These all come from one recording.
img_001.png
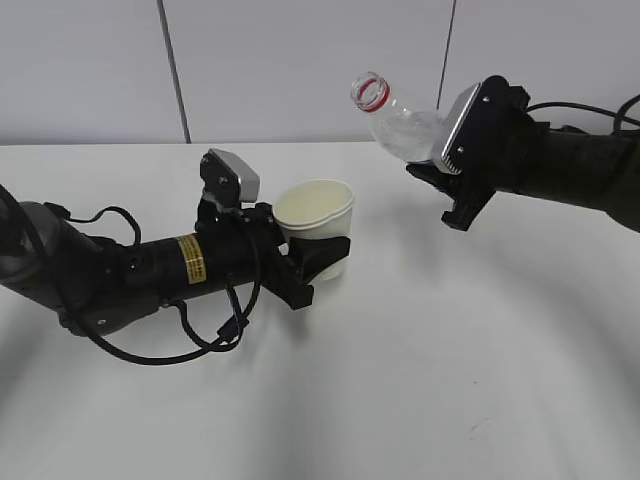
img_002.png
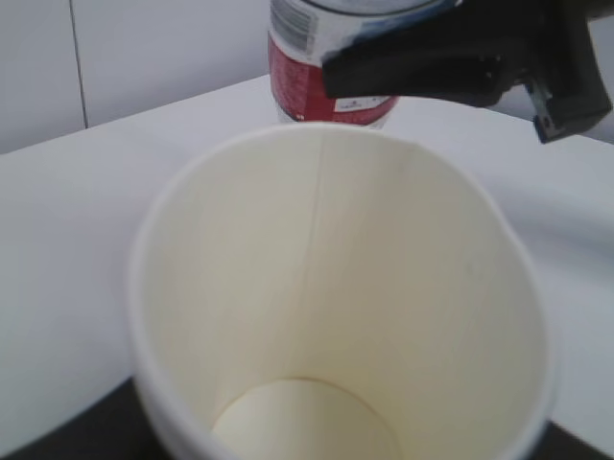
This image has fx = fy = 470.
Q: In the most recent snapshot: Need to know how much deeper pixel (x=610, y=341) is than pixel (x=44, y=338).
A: 46 millimetres.
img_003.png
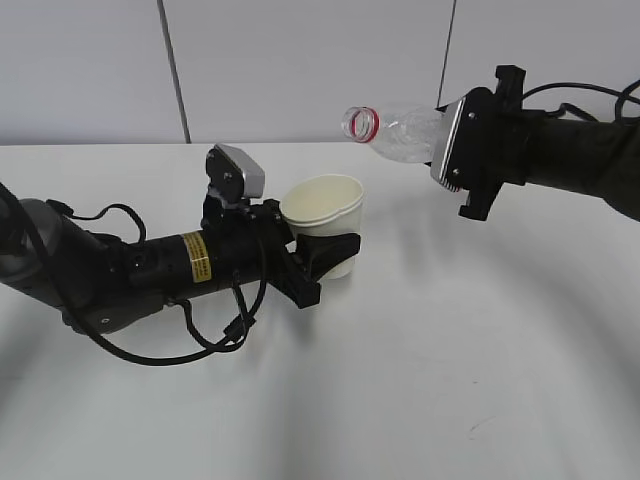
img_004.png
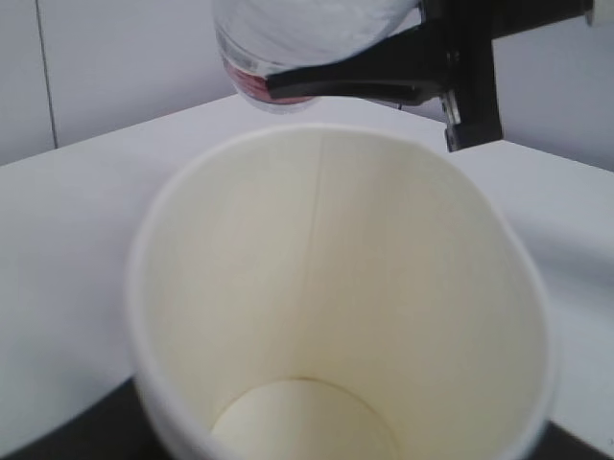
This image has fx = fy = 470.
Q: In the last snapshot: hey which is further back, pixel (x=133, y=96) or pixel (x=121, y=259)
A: Pixel (x=133, y=96).
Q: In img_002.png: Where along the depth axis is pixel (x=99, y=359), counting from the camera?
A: 204 millimetres.
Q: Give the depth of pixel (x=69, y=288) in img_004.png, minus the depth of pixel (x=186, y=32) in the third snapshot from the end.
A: -218 millimetres.
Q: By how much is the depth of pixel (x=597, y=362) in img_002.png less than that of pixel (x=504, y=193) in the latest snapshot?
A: 209 millimetres.
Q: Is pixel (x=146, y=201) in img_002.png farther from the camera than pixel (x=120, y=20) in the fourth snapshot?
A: No.
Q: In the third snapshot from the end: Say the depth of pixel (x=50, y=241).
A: 268 millimetres.
